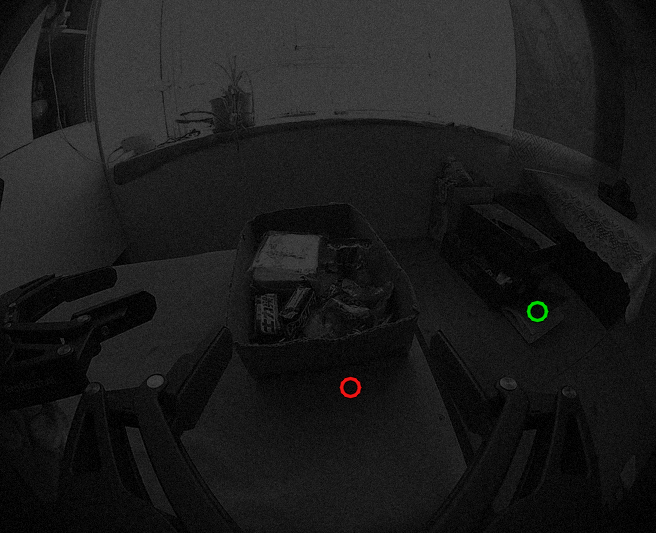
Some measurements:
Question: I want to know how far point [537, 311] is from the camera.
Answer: 0.484 m

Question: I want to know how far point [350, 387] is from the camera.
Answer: 0.211 m

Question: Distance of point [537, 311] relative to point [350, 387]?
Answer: 0.592 m

